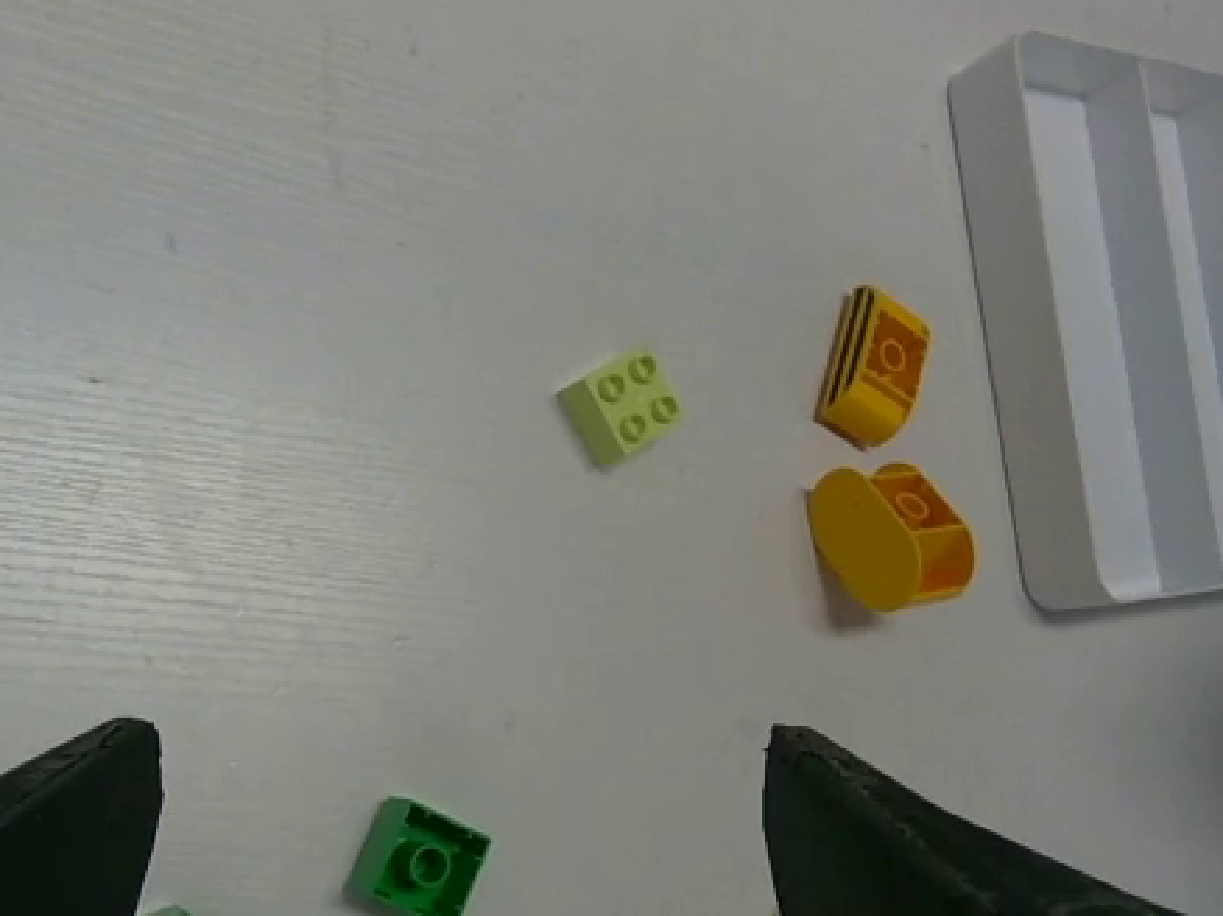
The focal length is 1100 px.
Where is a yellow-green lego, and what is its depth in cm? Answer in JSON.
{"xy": [618, 406], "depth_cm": 38.9}
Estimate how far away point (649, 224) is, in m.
0.427
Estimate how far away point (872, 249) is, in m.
0.481
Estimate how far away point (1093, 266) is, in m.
0.551
